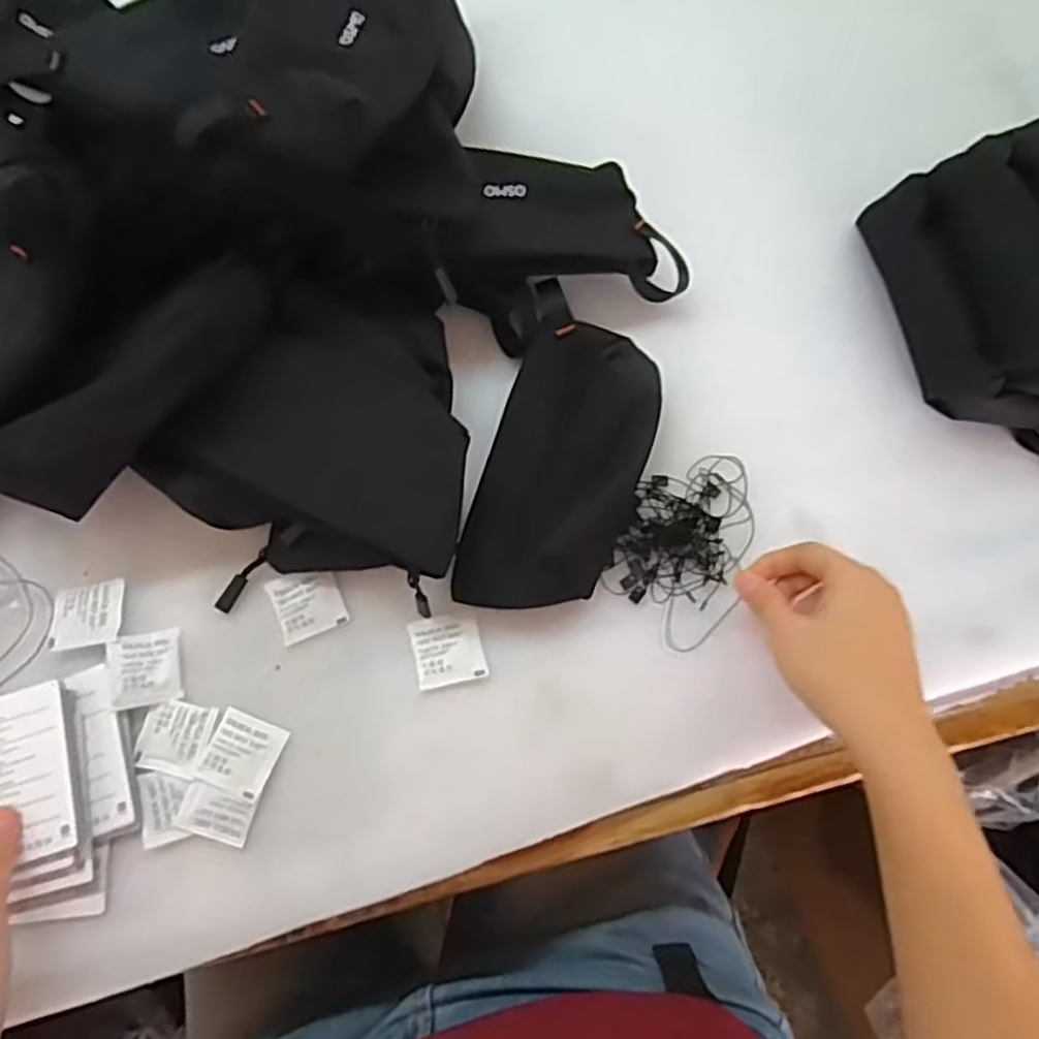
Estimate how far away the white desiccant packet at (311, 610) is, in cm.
45.2
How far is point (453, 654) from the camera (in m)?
0.434
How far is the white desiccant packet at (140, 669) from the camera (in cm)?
43.8
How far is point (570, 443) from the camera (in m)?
0.453
